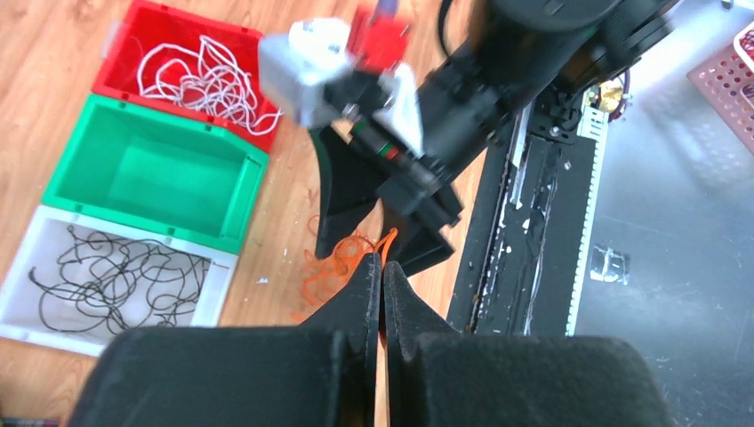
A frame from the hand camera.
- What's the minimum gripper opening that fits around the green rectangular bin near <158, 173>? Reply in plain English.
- I'd put it at 4.7 in.
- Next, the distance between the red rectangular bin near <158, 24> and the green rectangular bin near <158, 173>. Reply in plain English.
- Around 6.6 in, point to point.
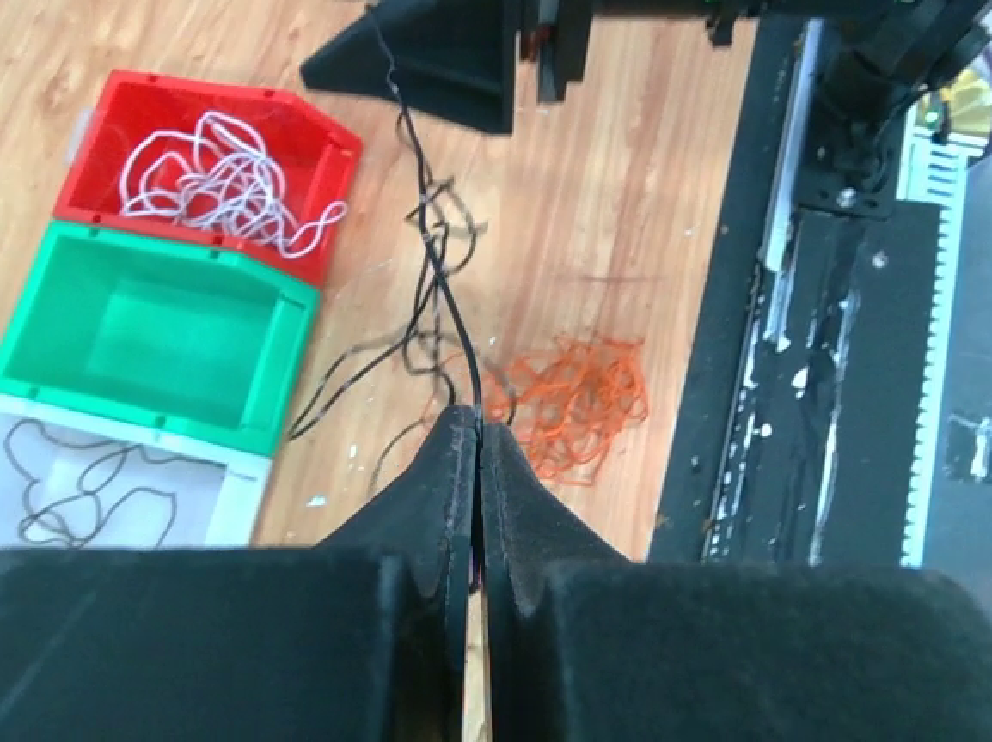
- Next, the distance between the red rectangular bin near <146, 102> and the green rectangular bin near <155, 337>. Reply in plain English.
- Around 6.8 in, point to point.
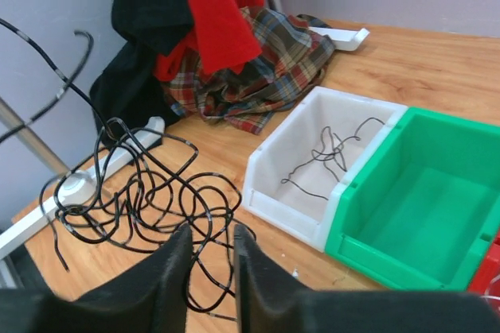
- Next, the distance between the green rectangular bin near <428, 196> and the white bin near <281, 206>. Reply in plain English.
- Around 6.5 in, point to point.
